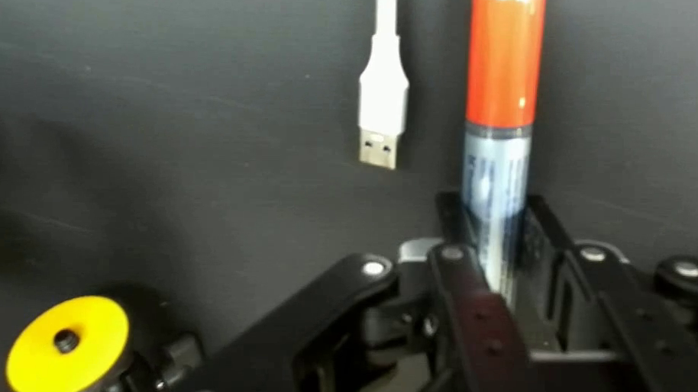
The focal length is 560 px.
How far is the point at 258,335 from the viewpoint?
10.1cm

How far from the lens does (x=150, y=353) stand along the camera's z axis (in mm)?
210

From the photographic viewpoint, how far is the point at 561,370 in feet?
0.301

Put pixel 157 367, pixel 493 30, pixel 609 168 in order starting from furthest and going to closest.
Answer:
1. pixel 157 367
2. pixel 609 168
3. pixel 493 30

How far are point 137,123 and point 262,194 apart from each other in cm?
4.5

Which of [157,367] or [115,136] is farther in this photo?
[157,367]

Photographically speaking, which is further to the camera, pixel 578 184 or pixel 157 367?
pixel 157 367

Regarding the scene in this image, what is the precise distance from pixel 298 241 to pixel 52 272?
9.1cm

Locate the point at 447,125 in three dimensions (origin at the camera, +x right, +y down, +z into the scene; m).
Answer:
(0.030, -0.022, 0.169)

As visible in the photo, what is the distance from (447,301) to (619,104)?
97 millimetres

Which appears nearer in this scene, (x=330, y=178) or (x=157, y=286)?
(x=330, y=178)

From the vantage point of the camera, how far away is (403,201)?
182 mm

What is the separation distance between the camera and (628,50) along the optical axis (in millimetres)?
152

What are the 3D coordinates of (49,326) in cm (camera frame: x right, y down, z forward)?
(-9.1, 4.0, 18.1)

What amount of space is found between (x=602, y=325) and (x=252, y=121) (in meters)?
0.117

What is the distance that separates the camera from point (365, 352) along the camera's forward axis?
0.401 ft

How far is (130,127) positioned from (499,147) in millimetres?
115

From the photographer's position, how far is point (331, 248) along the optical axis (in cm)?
19.4

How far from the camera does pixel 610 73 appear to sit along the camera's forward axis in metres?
0.156

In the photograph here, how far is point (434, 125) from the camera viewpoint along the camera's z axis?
0.169 m

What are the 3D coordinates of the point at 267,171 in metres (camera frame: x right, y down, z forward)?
(-0.026, -0.008, 0.183)

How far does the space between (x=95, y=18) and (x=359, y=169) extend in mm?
89

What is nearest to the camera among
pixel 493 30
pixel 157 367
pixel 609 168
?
pixel 493 30
